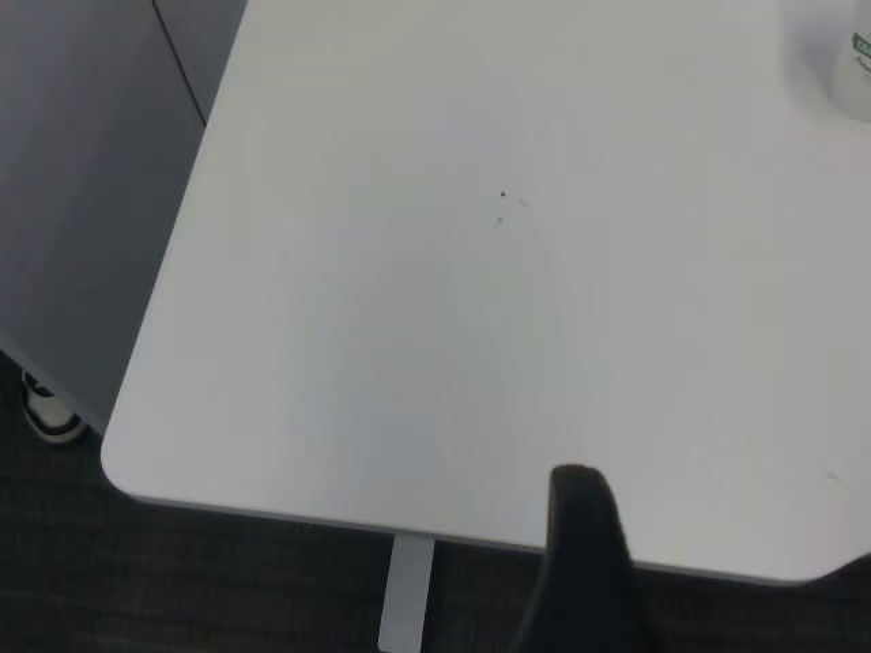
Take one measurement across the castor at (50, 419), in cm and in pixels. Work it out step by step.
Actual span ≈ 12.2 cm
Opposite edges: (21, 394), (74, 439)
Span in the image = √((74 - 21)² + (439 - 394)²) = 70 px
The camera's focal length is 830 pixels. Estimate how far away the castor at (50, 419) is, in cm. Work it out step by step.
Distance from the camera = focal length · actual span / span in the image = 830 · 12.2 / 70 = 144.7 cm
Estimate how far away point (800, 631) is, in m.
1.231
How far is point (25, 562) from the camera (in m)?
1.342
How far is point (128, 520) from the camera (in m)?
1.367
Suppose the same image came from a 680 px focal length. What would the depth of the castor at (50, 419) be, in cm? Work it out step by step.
Distance from the camera = focal length · actual span / span in the image = 680 · 12.2 / 70 = 118.5 cm
